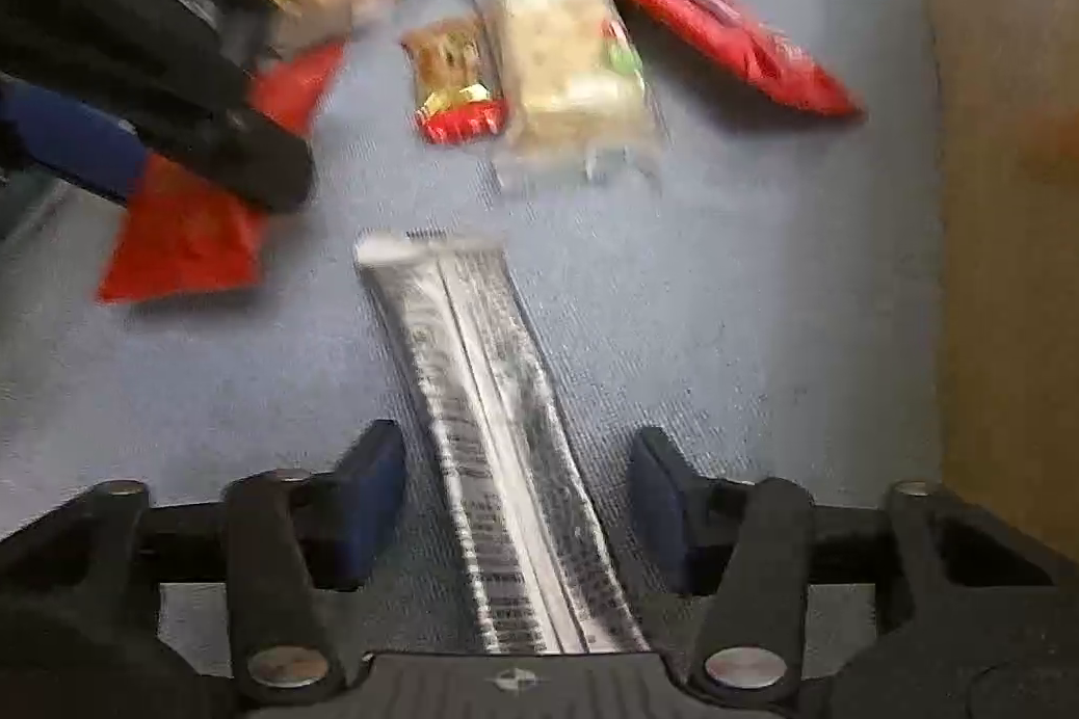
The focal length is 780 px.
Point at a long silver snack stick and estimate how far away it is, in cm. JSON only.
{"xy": [546, 587], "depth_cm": 12.7}
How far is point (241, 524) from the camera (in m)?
0.081
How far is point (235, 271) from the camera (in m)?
0.169
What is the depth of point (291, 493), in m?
0.091
